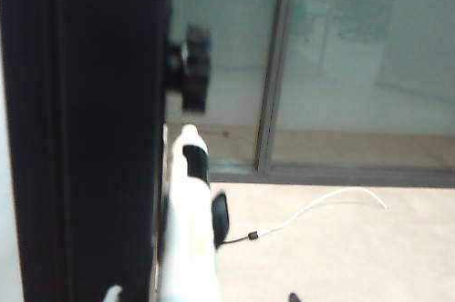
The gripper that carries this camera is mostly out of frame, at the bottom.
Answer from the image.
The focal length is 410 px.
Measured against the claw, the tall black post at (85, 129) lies left.
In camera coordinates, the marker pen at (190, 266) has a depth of 4 in.
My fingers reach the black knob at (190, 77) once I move 0 in to the left, 2 in up and 1 in forward.
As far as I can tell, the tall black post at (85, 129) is 3 in from the camera.
